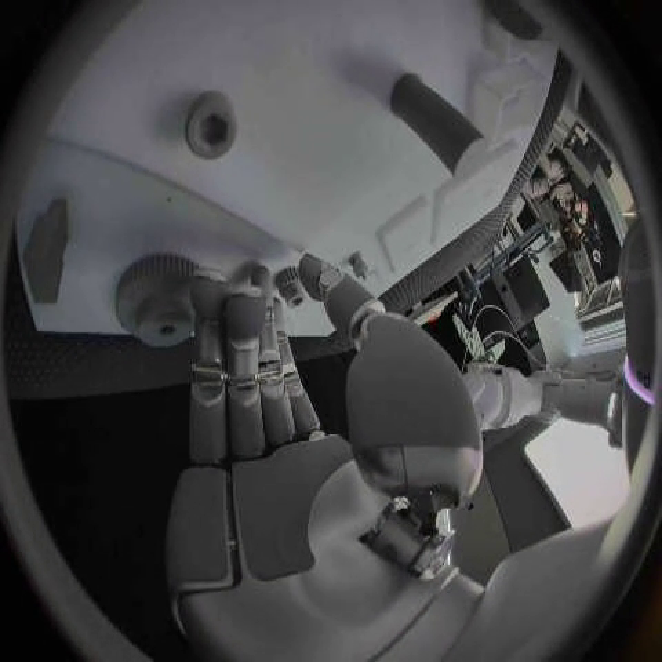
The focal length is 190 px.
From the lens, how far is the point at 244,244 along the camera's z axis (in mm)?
98

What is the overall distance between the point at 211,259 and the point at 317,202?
65 millimetres

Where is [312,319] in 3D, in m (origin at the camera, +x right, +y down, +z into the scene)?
(-0.018, -0.012, 0.252)

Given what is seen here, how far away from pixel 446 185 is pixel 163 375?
0.334 meters

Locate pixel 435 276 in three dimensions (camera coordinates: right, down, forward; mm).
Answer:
(280, -111, 420)

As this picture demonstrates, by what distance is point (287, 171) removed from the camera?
66 millimetres

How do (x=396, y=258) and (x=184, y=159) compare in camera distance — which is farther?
(x=396, y=258)

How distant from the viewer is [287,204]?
8.1 cm

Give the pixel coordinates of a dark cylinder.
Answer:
(436, 123)

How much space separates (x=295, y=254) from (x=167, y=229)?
3.27 inches

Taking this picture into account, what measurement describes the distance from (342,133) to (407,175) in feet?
0.220

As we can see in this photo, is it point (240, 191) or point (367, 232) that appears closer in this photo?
point (240, 191)

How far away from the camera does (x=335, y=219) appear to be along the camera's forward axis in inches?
4.48

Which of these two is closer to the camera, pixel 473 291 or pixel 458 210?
pixel 458 210

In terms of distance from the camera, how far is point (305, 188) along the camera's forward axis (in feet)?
0.256

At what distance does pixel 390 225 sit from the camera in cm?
14.4

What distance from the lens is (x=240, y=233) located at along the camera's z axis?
0.295 ft

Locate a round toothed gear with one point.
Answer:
(153, 293)

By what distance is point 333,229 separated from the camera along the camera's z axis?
12.2cm
